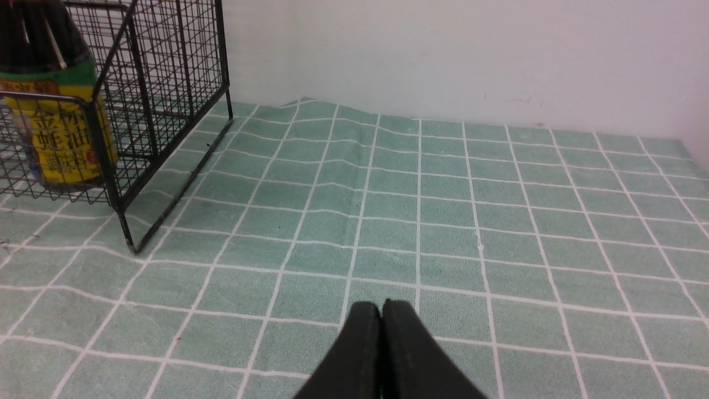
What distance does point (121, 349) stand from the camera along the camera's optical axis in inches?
11.89

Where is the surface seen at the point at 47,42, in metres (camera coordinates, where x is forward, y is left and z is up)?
(0.305, 0.192, 0.101)

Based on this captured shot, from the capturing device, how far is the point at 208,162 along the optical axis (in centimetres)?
48.5

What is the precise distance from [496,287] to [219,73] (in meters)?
0.363

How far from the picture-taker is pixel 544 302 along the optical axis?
0.352 m

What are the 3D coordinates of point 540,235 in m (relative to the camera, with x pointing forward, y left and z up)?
(0.415, -0.145, -0.022)

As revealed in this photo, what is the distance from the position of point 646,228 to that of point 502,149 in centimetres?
16.3

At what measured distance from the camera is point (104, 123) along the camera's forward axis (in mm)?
351

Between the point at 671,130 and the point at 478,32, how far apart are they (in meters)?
0.254

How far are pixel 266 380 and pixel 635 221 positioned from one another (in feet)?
1.108

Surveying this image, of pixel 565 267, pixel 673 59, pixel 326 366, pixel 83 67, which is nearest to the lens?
pixel 326 366

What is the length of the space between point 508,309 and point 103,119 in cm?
30.8

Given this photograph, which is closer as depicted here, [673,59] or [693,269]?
[693,269]

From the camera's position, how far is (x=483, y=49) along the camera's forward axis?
54.0 centimetres

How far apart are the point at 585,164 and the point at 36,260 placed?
0.493 metres

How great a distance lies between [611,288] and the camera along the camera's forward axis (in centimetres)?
36.6

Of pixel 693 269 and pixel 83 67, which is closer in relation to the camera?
pixel 83 67

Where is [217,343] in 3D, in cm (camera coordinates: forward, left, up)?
(31.0, 9.1, -8.3)

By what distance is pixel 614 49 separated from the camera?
0.527 metres

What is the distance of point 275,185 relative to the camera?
1.501ft

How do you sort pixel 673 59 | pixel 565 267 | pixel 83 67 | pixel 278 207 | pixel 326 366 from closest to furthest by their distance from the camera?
pixel 326 366 → pixel 83 67 → pixel 565 267 → pixel 278 207 → pixel 673 59

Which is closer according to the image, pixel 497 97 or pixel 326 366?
pixel 326 366

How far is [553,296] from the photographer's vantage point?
35.6 cm
